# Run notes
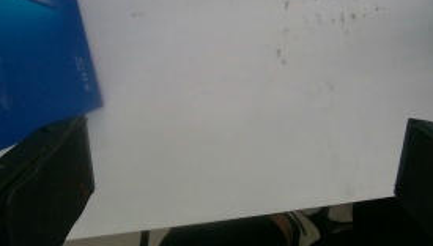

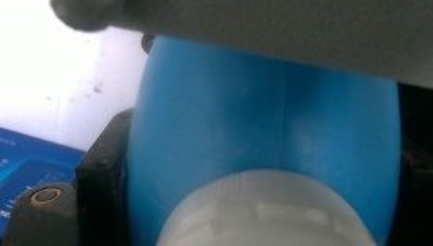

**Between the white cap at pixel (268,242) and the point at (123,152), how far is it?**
About 0.044 metres.

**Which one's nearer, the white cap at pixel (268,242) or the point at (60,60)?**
The white cap at pixel (268,242).

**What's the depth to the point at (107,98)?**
About 0.368 metres.

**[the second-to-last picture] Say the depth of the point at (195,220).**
About 0.367 metres.

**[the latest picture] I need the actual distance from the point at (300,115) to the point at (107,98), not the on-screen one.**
About 0.331 metres.

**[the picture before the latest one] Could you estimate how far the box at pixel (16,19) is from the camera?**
About 0.219 metres.

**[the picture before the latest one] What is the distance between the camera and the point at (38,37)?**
About 0.243 metres.

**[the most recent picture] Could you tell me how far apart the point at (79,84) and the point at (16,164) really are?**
About 0.101 metres.

